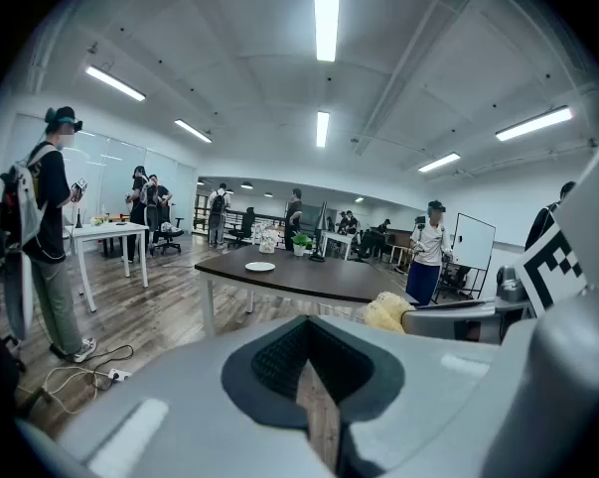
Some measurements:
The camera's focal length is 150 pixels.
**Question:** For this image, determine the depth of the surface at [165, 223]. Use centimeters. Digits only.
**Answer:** 251

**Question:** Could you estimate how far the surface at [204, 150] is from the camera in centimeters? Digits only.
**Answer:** 414

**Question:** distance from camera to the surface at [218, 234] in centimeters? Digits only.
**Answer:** 358

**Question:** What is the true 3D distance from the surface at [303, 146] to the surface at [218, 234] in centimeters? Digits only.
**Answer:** 334

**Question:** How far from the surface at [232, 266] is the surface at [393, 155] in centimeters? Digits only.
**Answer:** 481

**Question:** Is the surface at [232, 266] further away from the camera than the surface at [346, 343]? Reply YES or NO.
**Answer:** YES

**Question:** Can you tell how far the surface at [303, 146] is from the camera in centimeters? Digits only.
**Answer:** 389

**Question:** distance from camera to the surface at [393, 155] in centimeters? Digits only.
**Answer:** 352

